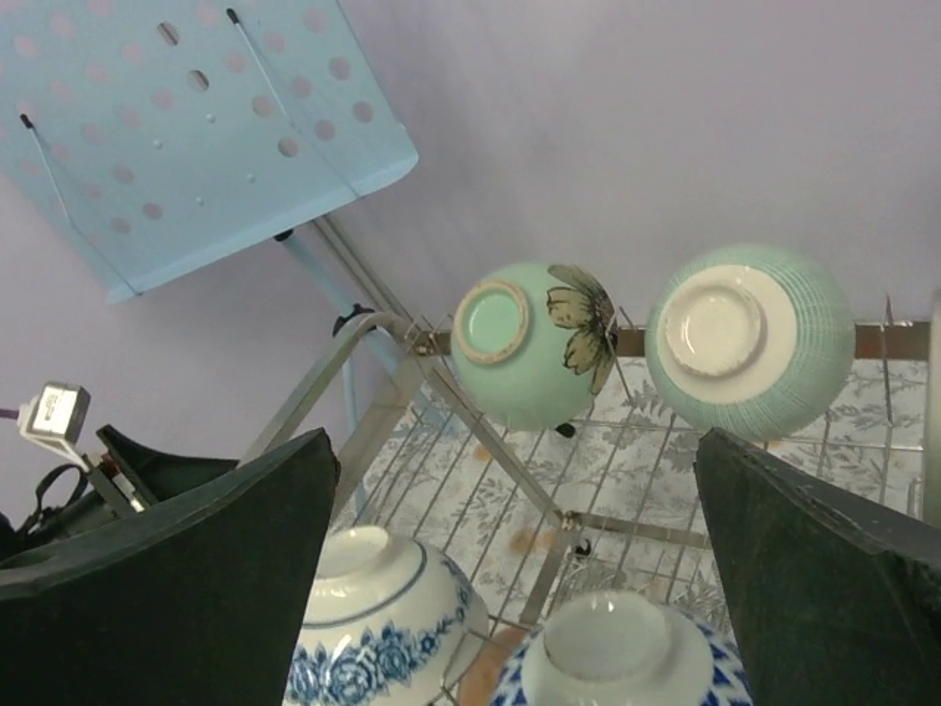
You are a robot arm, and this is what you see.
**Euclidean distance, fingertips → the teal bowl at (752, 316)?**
7.5 inches, roughly.

